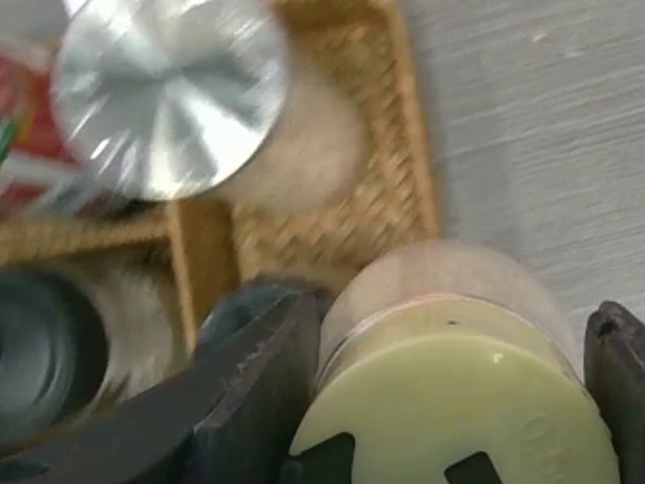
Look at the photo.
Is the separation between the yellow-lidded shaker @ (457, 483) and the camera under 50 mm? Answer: Nope.
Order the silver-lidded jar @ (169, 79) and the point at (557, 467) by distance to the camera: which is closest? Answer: point at (557, 467)
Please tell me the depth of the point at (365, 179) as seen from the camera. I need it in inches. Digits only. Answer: 15.4
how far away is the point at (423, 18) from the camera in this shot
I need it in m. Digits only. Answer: 0.387
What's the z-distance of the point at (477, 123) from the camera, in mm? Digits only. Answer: 380
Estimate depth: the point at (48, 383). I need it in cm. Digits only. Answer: 30.2
